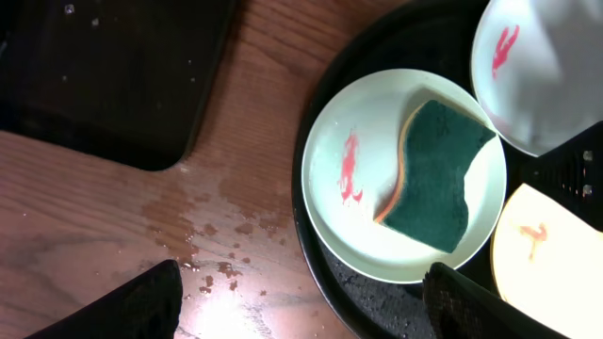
[request] The sponge right or left of gripper?
[reply] right
[request] Is the plate at (x=350, y=152) outside the sphere of radius 8.4 centimetres centered on the gripper fingertips?
[reply] yes
